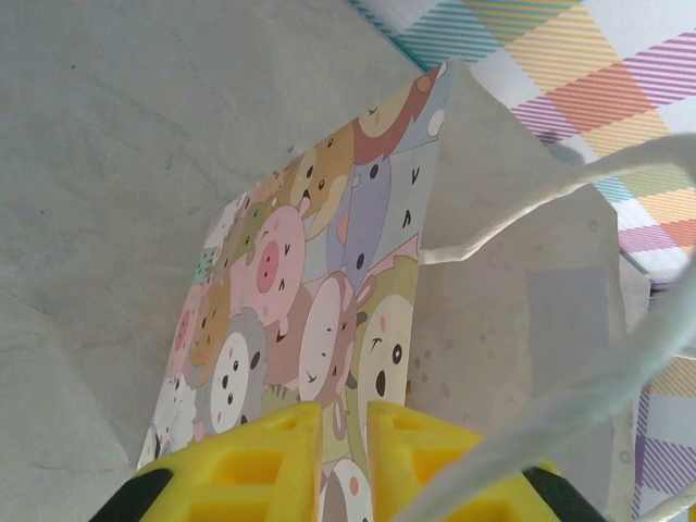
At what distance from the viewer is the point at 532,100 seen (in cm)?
54.0

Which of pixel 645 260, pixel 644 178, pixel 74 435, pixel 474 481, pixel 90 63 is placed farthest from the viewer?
pixel 645 260

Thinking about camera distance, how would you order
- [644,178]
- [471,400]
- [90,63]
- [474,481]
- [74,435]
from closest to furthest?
[474,481]
[471,400]
[74,435]
[90,63]
[644,178]

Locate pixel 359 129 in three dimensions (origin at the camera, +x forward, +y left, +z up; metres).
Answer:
(0.186, -0.008, 0.058)

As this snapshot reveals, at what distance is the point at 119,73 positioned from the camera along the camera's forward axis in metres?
0.326

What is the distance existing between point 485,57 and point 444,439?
1.746 feet

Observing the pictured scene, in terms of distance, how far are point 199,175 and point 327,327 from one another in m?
0.250

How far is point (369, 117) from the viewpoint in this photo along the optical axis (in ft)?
0.596

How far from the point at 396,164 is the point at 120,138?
262mm

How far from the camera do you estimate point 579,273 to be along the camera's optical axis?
209mm

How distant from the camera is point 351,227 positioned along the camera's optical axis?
164mm

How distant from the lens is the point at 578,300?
0.209 metres

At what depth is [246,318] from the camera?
8.64 inches

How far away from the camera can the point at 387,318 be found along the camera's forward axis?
126 millimetres

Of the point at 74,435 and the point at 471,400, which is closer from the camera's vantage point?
the point at 471,400

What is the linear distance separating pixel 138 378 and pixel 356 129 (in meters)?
0.251

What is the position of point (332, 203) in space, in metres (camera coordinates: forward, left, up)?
(0.184, 0.004, 0.025)

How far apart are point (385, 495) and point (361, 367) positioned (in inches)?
2.61

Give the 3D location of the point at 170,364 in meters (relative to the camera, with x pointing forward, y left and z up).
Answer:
(0.310, 0.125, -0.075)

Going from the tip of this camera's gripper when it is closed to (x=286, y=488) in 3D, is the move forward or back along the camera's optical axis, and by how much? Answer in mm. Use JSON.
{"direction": "back", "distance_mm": 35}

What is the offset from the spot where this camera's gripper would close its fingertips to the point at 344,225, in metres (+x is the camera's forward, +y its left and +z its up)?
(0.077, 0.000, 0.050)

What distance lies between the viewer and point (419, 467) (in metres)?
0.069

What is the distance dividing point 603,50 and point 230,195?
419 millimetres

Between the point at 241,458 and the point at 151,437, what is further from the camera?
the point at 151,437

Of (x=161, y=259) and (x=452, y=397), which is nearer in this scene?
(x=452, y=397)

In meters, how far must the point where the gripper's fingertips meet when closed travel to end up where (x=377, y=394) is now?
0.027

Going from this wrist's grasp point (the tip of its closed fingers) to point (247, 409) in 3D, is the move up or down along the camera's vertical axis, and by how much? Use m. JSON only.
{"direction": "down", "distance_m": 0.030}
